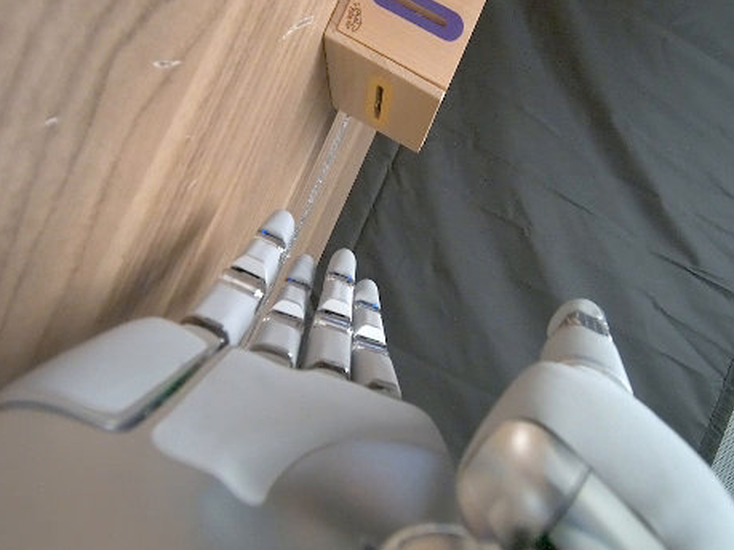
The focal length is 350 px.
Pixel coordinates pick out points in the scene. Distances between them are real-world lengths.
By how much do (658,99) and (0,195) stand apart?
978 mm

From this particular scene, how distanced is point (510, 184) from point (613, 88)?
28.4 cm

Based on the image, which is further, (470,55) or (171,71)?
(470,55)

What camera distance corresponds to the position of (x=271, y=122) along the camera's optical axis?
0.22 m

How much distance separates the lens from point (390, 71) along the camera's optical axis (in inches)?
9.58

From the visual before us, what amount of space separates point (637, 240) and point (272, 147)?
2.496 ft

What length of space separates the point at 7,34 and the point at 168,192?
7.7 cm

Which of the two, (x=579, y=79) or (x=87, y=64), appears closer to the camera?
(x=87, y=64)

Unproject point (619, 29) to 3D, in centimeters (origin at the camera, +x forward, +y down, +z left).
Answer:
(72.6, -45.9, -51.2)

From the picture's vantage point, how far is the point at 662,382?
691mm

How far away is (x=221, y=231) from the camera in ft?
0.72

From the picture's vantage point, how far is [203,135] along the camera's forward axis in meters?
0.16

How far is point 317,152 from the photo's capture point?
343 millimetres

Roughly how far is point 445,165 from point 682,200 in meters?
0.49

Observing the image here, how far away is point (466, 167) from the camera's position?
69.0 cm

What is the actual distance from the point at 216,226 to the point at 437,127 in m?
0.58

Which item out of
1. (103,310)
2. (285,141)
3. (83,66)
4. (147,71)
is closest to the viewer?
(83,66)

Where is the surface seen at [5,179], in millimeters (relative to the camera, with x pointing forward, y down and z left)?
(90, -22, 90)

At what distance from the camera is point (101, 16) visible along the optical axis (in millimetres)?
96

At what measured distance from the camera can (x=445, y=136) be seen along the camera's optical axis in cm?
69.1

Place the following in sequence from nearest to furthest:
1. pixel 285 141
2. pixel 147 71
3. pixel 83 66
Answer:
pixel 83 66
pixel 147 71
pixel 285 141

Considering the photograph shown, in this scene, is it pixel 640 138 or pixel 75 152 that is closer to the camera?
pixel 75 152

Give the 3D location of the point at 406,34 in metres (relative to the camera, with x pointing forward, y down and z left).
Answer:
(0.245, -0.151, -0.027)
